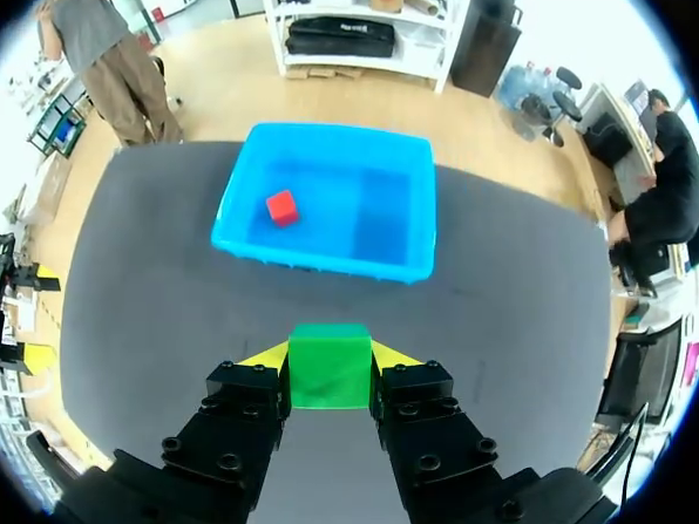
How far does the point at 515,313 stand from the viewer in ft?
0.946

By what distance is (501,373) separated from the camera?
268 millimetres

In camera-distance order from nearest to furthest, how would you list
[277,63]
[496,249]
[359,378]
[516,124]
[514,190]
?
[359,378], [496,249], [514,190], [516,124], [277,63]

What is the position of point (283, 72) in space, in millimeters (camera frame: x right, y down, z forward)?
(-451, -1338, 1324)

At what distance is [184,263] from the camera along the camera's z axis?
0.300 meters

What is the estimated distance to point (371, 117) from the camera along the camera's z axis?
125.5 centimetres

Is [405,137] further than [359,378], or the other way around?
[405,137]

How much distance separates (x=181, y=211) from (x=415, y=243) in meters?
0.347

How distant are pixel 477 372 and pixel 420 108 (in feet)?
4.979

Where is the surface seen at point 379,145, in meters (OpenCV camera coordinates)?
(0.038, -0.142, 0.280)

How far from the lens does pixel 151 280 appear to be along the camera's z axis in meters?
0.288

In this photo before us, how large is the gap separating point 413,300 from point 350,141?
210mm

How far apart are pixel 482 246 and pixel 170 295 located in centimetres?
44.6

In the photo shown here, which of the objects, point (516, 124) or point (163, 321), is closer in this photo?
point (163, 321)

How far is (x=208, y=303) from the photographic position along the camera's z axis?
0.287m

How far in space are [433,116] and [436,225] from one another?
133.3cm

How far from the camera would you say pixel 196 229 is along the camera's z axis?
0.313 metres

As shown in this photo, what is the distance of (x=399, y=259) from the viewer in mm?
300

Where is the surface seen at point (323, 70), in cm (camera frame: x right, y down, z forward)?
(-16.3, -129.1, 130.6)

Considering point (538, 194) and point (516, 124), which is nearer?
point (538, 194)

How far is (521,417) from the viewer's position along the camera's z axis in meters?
0.248

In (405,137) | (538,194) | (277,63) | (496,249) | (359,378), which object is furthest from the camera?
(277,63)

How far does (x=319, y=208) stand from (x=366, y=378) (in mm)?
253
